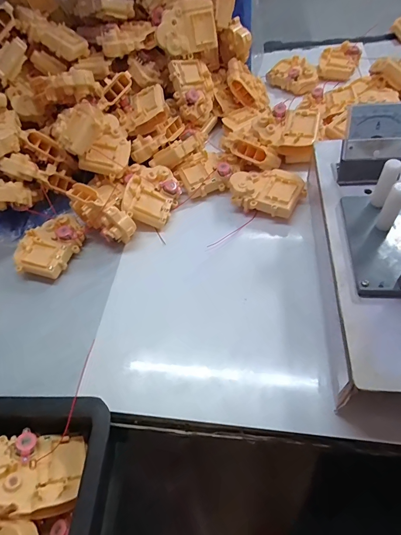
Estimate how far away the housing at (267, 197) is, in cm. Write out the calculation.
Edge pixels: (229, 180), (304, 196)
True span ~ 10.8 cm
Span in the image = sqrt((304 - 229)**2 + (196 - 180)**2) = 77 px
Focal length ~ 330 px
Distance = focal length * true span / span in the image = 330 * 10.8 / 77 = 46.3 cm
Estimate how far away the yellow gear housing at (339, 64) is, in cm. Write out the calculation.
Edge pixels: (318, 61), (359, 61)
True span ~ 8.0 cm
Span in the image = 359 - 318 = 41 px
Distance = focal length * true span / span in the image = 330 * 8.0 / 41 = 64.4 cm
